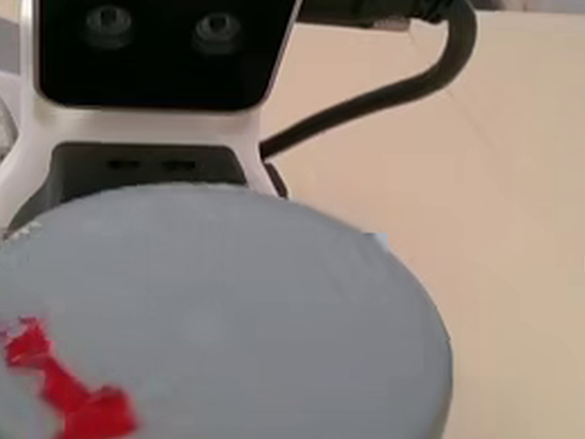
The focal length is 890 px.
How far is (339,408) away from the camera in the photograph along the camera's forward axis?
0.237 feet

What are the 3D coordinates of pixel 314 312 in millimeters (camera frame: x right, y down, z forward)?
(2, 8, 81)

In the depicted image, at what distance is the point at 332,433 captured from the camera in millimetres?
70

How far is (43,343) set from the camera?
0.248 feet

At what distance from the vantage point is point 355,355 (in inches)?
3.03

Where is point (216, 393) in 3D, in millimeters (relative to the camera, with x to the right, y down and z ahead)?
(-6, 14, 72)

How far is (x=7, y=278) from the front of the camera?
8.2 centimetres

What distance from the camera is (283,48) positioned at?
5.78 inches

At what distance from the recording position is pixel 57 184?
0.151 meters

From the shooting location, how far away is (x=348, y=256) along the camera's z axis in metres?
0.088

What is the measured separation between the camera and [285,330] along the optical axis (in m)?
0.079
